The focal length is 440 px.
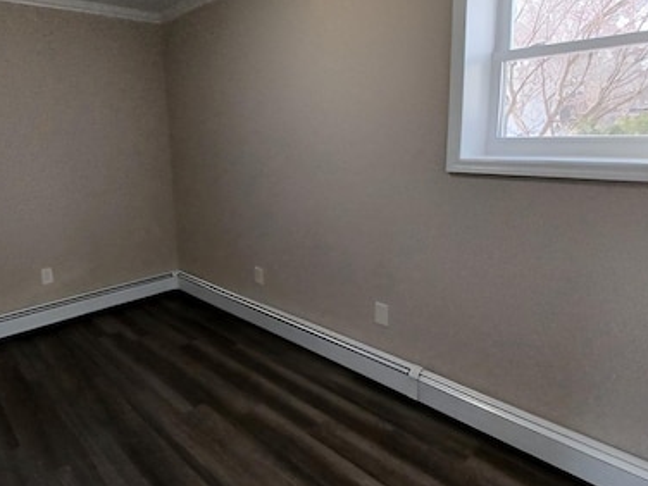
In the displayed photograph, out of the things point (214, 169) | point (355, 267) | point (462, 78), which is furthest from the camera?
point (214, 169)

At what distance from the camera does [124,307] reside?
3419 millimetres

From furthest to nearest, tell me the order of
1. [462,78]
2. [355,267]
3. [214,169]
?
[214,169]
[355,267]
[462,78]

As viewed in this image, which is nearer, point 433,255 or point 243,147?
point 433,255

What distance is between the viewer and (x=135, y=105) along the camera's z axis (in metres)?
3.28

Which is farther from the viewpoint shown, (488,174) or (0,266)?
(0,266)

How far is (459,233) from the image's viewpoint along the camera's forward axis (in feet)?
6.92

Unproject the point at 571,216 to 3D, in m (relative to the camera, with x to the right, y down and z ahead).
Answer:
(0.91, -0.11, 1.82)

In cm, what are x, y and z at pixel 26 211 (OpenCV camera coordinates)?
(-212, -22, 281)

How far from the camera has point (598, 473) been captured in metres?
1.89

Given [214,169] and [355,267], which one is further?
[214,169]

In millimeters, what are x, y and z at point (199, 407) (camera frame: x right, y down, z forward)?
(-655, 835, 2222)

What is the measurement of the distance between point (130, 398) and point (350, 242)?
147 centimetres

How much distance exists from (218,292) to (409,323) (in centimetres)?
166

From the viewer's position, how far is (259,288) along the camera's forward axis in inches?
123

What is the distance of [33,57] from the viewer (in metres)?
2.67

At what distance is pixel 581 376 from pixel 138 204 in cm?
308

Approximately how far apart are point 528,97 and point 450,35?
1.38 feet

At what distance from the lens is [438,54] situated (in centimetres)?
200

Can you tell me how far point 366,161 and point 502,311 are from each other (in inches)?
37.1

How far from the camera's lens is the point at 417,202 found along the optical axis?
7.23 feet

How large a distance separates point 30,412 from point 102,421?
0.41 meters

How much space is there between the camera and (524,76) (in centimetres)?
199
